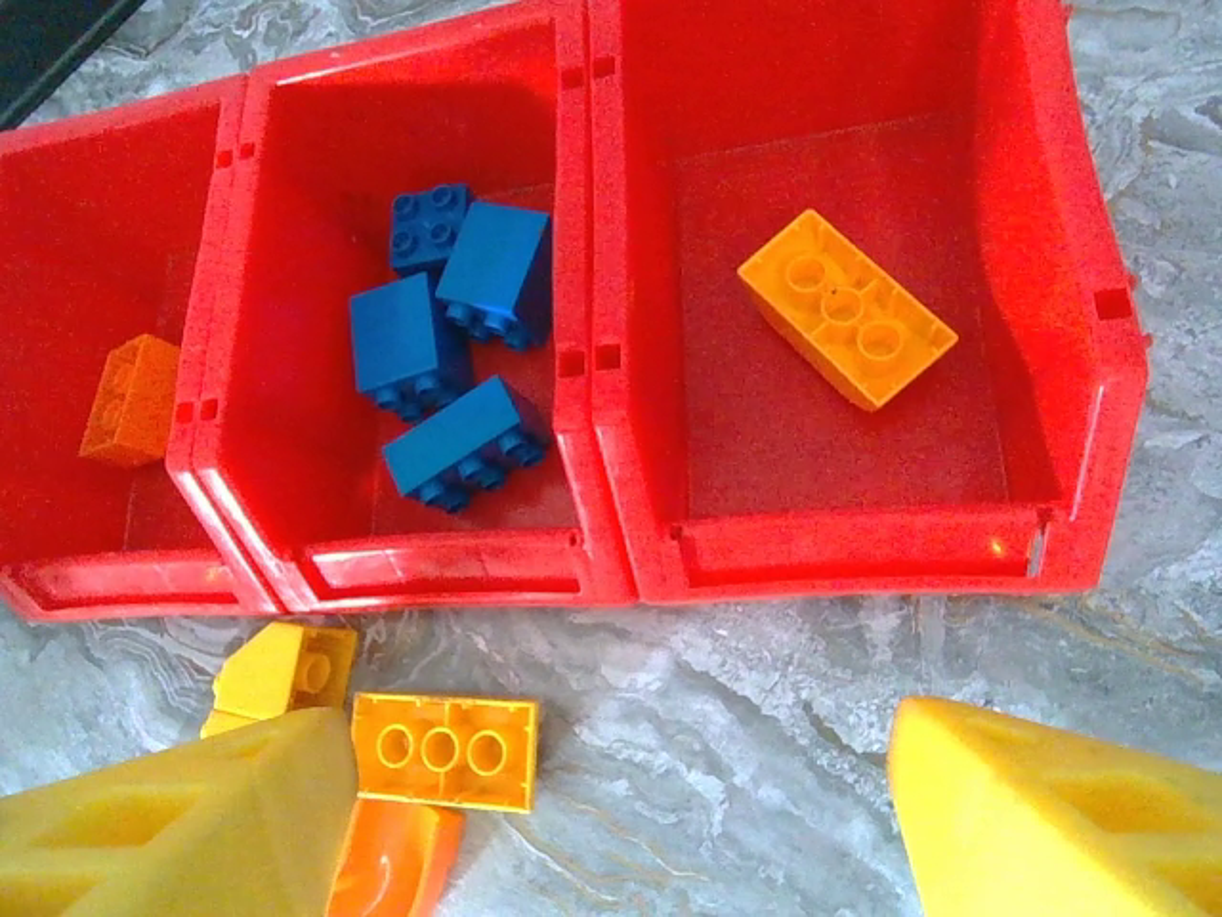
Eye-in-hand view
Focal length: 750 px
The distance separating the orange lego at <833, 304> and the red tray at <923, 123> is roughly 8.5 cm.
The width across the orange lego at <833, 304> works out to 3.4 cm.
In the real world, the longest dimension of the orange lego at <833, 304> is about 6.3 cm.
